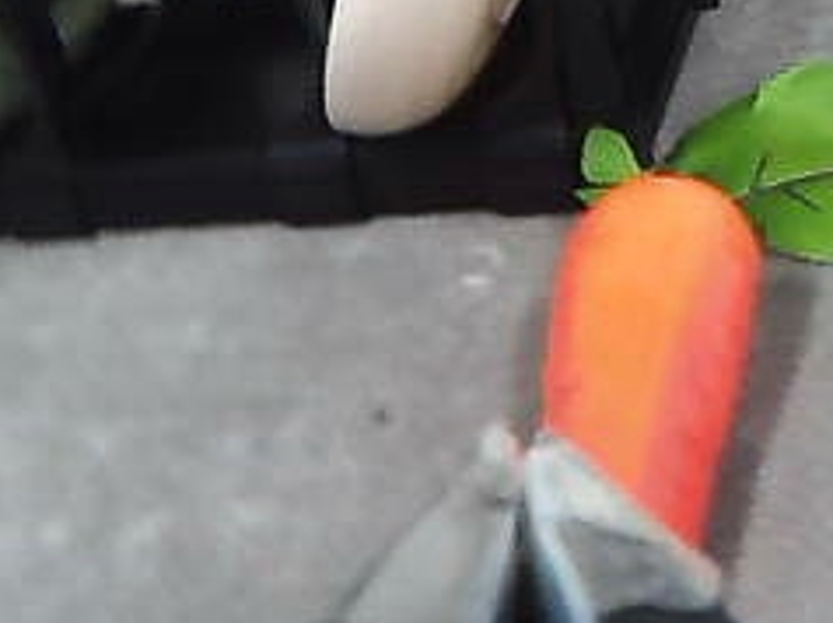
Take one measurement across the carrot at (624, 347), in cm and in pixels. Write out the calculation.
Real size ~ 4.0 cm
Edge pixels: (550, 329), (747, 377)
Size in the image = sqrt((747 - 550)**2 + (377 - 329)**2) = 203 px
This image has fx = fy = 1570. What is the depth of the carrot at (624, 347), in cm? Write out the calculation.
Distance from the camera = focal length * real size / size in the image = 1570 * 4.0 / 203 = 30.9 cm
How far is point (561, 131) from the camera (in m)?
0.393
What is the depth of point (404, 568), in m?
0.105
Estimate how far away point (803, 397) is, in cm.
32.2
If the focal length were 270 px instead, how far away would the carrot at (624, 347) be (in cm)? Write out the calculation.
Distance from the camera = focal length * real size / size in the image = 270 * 4.0 / 203 = 5.3 cm
